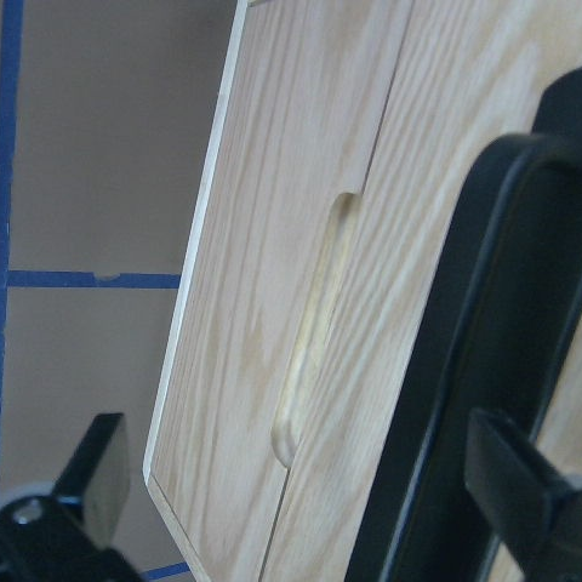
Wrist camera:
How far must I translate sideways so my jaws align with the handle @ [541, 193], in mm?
Approximately 57 millimetres right.
